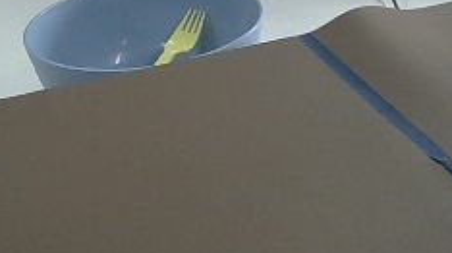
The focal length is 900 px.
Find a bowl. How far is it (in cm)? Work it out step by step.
Pixel: (107, 29)
Endpoints: (25, 48), (257, 0)
Span in pixels = √((257 - 25)² + (48 - 0)²) = 237 px
Real span ≈ 19.6 cm
Distance from the camera = focal length · real span / span in pixels = 900 · 19.6 / 237 = 74.4 cm
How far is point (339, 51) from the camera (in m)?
0.63
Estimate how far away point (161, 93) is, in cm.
59.7
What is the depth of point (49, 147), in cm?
54.5
